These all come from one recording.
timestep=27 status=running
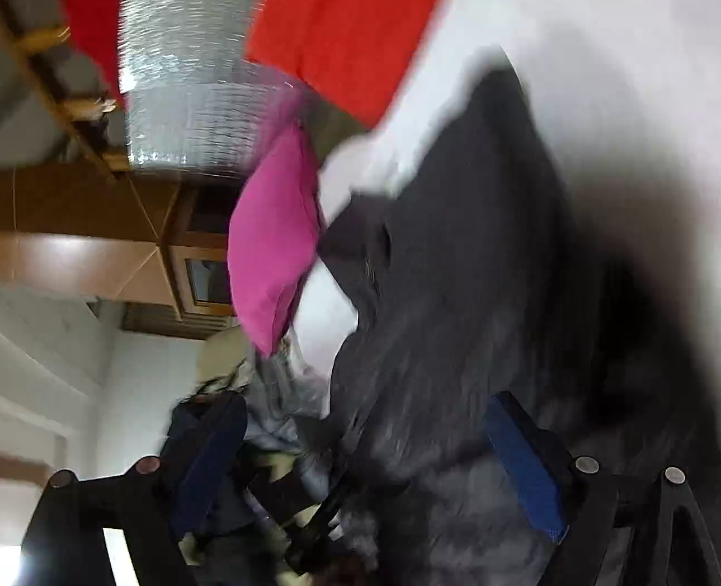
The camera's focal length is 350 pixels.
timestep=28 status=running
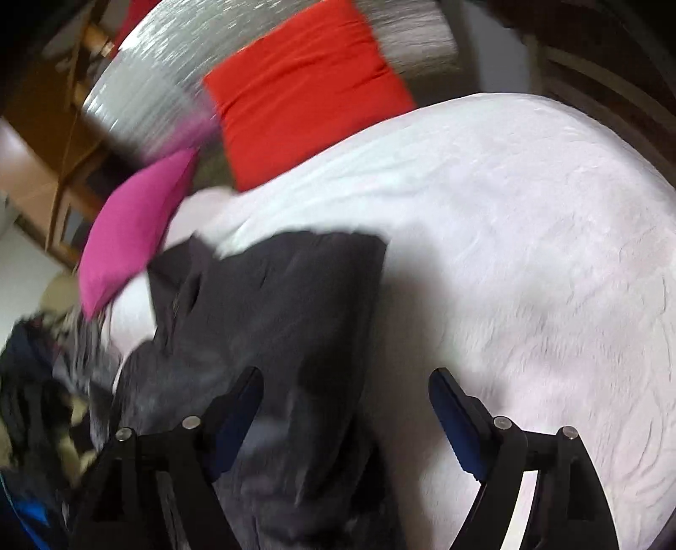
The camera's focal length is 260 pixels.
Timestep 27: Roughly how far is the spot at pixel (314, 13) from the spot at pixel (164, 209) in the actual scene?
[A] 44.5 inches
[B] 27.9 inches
B
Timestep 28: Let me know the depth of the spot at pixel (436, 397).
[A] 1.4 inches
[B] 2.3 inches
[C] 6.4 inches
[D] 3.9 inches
D
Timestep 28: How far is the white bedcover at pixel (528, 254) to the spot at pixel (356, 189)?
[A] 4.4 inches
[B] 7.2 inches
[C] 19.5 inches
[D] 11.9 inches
B
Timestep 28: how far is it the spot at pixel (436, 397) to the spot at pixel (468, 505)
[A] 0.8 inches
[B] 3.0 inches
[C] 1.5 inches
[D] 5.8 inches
B
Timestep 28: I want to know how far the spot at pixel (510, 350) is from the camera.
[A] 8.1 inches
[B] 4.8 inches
B
